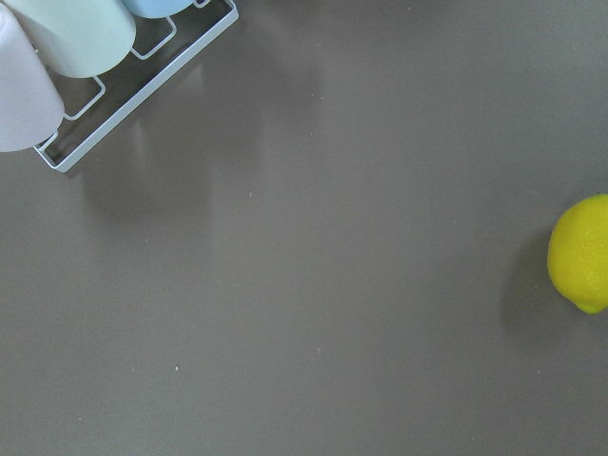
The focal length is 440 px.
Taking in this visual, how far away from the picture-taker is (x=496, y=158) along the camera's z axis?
387mm

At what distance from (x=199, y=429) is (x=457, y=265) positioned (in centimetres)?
25.9

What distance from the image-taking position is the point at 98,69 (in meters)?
0.329

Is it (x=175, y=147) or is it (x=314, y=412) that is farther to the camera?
(x=175, y=147)

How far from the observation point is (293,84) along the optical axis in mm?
409

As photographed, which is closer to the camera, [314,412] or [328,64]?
[314,412]

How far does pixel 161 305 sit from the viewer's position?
0.390 metres

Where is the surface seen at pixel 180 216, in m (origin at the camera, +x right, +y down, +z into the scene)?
(-0.112, -0.013, 0.399)

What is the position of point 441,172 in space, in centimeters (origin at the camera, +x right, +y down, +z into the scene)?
(12.0, -5.1, 38.9)

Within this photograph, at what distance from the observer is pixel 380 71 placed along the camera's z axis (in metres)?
0.405

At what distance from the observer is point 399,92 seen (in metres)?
0.401

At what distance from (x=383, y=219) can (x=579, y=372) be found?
202 mm

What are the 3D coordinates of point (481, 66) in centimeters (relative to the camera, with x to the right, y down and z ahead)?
(16.0, -14.8, 39.9)

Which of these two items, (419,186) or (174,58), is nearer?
(419,186)

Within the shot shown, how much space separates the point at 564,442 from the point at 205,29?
47.5 centimetres

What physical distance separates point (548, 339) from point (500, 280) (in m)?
0.061

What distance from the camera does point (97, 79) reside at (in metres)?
0.400

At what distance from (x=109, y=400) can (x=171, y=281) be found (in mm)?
114

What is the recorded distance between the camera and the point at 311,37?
0.414 meters

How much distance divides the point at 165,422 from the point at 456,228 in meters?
0.299

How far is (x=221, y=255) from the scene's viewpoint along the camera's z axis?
39.2cm
